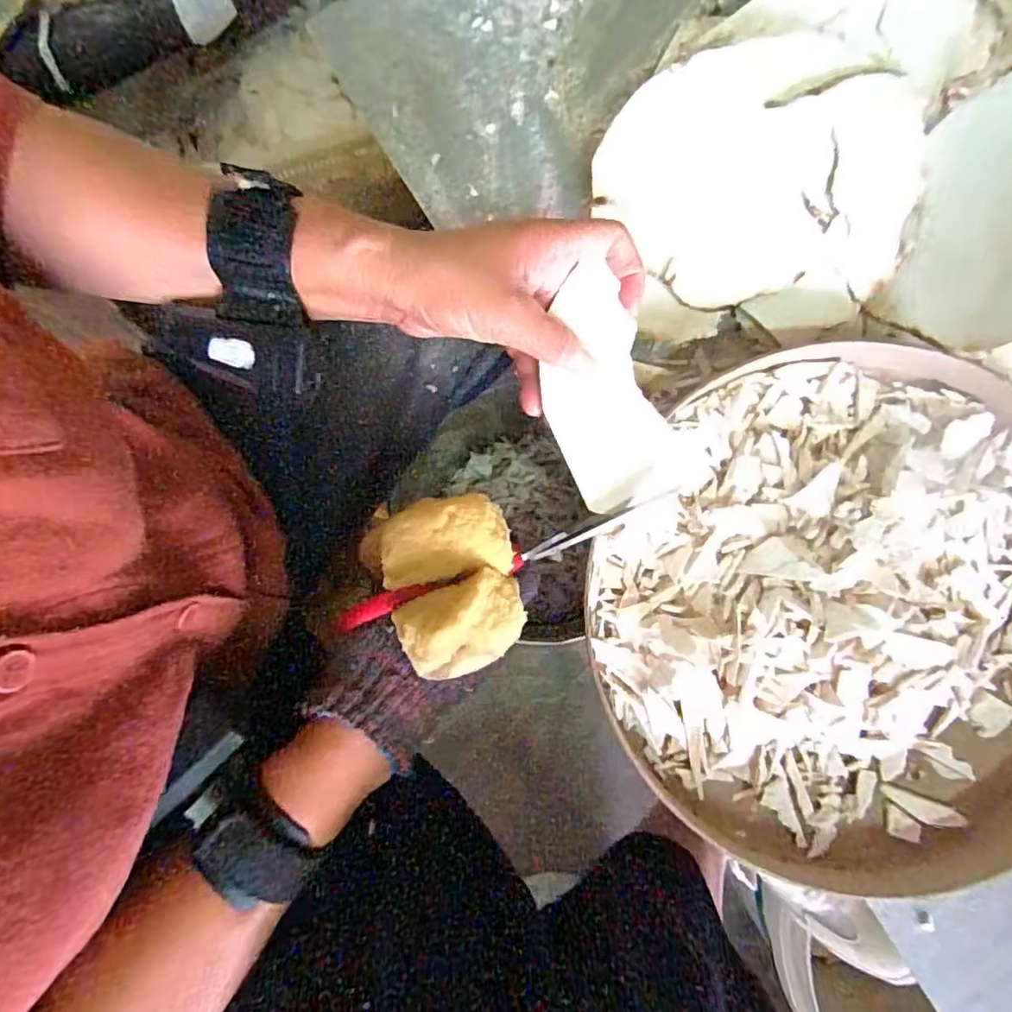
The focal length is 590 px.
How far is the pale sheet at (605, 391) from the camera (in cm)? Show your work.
Edges: (575, 267), (686, 490)
Real size ≈ 13.2 cm
Apparent size = √((686 − 575)² + (490 − 267)²) = 249 px
Distance from the camera = focal length × real size ÷ apparent size = 590 × 13.2 ÷ 249 = 31.3 cm
